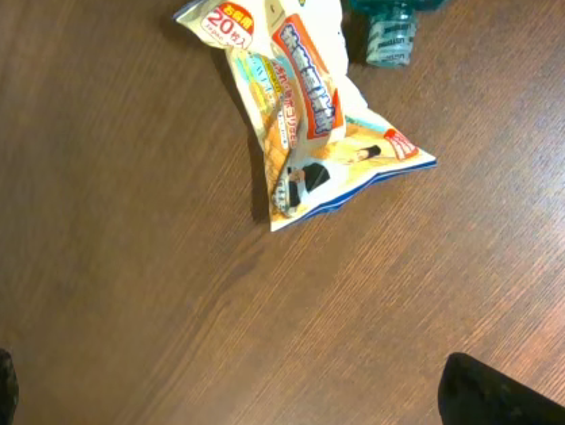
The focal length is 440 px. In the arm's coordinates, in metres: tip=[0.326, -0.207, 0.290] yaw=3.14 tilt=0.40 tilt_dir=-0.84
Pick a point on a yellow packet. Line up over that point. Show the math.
Yellow packet: at (266, 18)
Where the gripper would land: (318, 217)
Gap right in the picture ≈ -0.037 m
Gap up in the picture ≈ 0.142 m
Picture right, in the arm's axes = (cos(yaw), sin(yaw)) = (cos(3.14), sin(3.14)) = (-1.000, 0.002)
Picture up, in the arm's axes = (-sin(yaw), cos(yaw)) = (-0.002, -1.000)
Move = gap right × picture right + gap up × picture up = -0.037 × (-1.000, 0.002) + 0.142 × (-0.002, -1.000) = (0.037, -0.142) m
Goal = tip + move = (0.326, -0.207) + (0.037, -0.142) = (0.363, -0.349) m
Distance to move = √(0.037² + (-0.142)²) = 0.147 m
Lined up before moving (within 0.02 m)? 0.147 ≥ 0.02, so no
